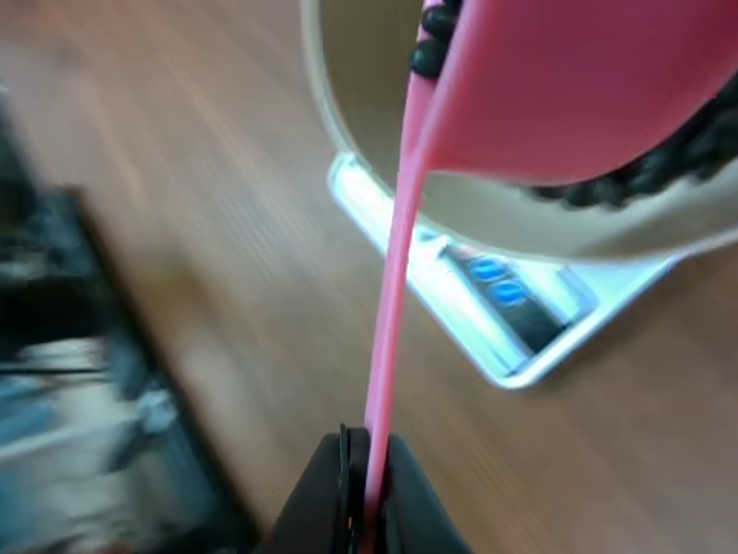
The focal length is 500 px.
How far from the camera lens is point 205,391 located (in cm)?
42.1

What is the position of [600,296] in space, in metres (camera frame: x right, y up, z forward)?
(0.090, -0.007, 0.193)

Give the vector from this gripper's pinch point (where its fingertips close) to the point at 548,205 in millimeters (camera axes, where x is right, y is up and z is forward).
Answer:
(60, 58, 71)

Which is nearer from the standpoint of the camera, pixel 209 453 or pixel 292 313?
pixel 292 313

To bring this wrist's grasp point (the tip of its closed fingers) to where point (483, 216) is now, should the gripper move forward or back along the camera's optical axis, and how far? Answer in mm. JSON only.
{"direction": "forward", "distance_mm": 62}

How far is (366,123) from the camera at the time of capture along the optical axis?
16.9cm

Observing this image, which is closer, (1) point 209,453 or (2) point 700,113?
(2) point 700,113

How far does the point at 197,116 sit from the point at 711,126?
1.135ft

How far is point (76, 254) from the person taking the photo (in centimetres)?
49.2

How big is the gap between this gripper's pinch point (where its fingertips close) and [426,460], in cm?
20.3

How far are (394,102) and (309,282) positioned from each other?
0.545 ft

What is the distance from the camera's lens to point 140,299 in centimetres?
47.8

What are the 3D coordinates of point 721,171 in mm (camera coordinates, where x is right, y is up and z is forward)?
(104, 31, 146)

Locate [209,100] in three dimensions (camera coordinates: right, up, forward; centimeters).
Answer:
(-12.0, 13.3, 37.4)

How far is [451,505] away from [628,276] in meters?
0.163

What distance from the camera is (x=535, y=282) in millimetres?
210

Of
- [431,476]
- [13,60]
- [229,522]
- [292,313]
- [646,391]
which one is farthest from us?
[13,60]

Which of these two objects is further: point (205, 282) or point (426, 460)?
point (205, 282)

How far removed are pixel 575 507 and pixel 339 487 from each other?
20.5 cm

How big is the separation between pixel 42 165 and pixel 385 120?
59.3cm

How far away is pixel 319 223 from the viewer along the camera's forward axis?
31.5 cm

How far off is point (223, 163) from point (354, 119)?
231mm

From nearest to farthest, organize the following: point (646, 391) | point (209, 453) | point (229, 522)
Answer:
point (646, 391)
point (229, 522)
point (209, 453)

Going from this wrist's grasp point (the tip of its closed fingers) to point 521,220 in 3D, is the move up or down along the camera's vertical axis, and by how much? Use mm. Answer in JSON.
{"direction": "up", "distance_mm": 52}

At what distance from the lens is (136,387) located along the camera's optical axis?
44.3cm

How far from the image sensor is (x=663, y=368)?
20.2 cm

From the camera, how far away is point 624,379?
0.696 ft
